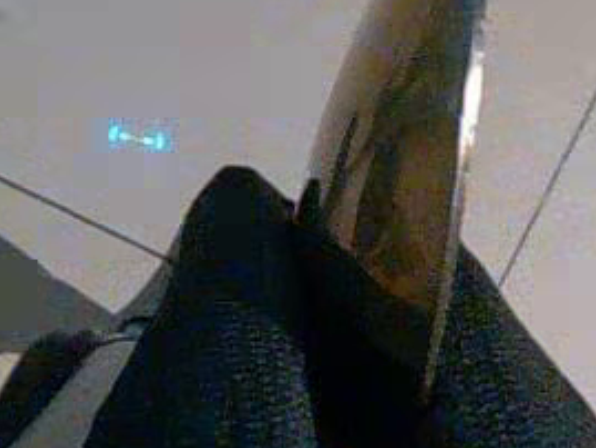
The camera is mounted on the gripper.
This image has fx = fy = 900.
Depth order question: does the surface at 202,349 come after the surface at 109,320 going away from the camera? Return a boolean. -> False
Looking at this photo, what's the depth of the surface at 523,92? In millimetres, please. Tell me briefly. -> From the lens, the surface at 523,92 is about 598 millimeters away.
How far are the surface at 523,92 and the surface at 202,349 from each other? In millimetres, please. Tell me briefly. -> Measured point to point, the surface at 523,92 and the surface at 202,349 are 565 millimeters apart.
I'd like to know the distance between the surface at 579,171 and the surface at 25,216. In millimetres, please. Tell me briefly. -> The surface at 579,171 and the surface at 25,216 sit about 377 millimeters from each other.
